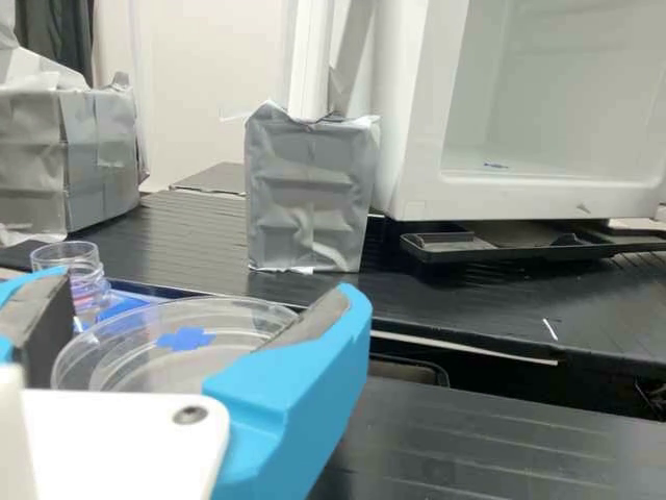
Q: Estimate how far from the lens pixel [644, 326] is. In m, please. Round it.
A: 0.30
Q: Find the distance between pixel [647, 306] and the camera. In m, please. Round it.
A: 0.34
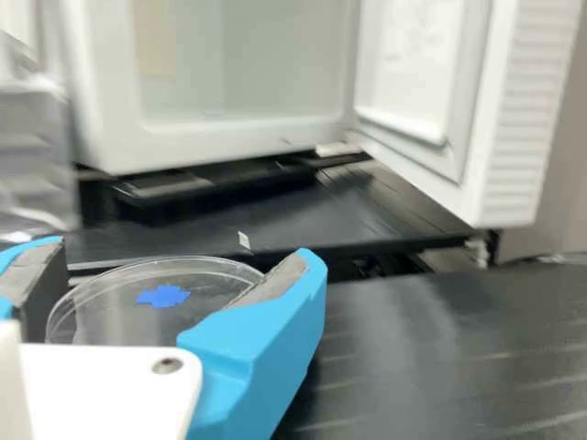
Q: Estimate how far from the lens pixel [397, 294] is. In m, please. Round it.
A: 0.22
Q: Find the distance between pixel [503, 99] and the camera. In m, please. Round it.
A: 0.21
